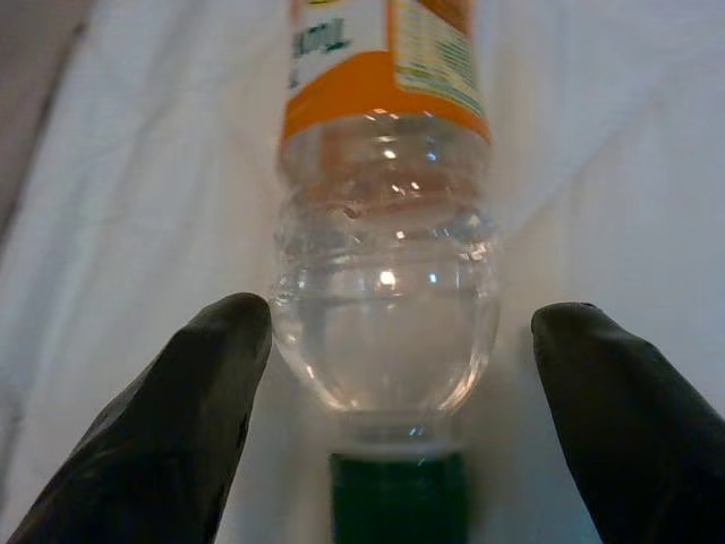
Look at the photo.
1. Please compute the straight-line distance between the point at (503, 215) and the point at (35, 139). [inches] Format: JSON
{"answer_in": 6.4}
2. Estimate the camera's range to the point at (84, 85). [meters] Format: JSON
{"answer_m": 0.170}
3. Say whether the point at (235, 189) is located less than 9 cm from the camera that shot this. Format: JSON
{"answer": false}
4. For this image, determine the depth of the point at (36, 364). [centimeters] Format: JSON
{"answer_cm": 12.9}
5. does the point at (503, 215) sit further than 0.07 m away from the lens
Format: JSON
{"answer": true}
